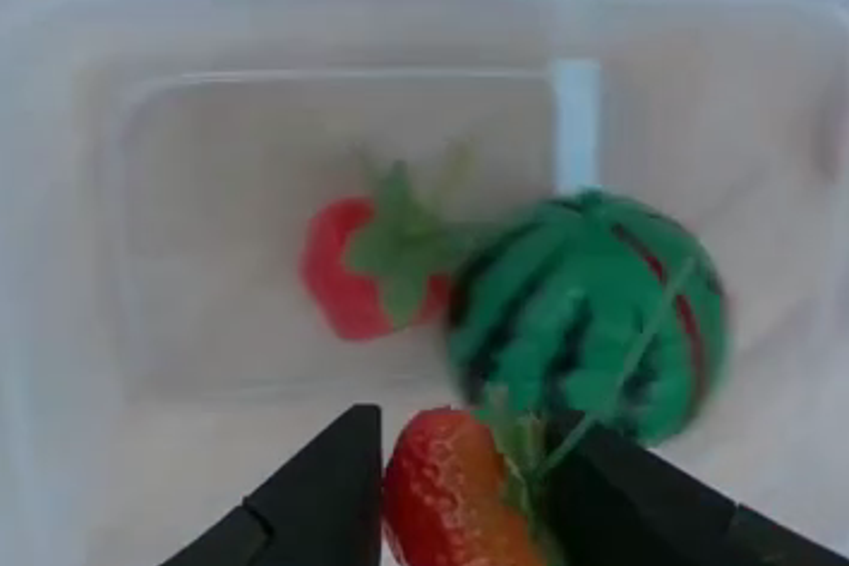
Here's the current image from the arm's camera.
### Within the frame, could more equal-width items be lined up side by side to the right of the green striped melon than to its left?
no

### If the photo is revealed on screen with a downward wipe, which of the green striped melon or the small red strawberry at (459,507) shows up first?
the green striped melon

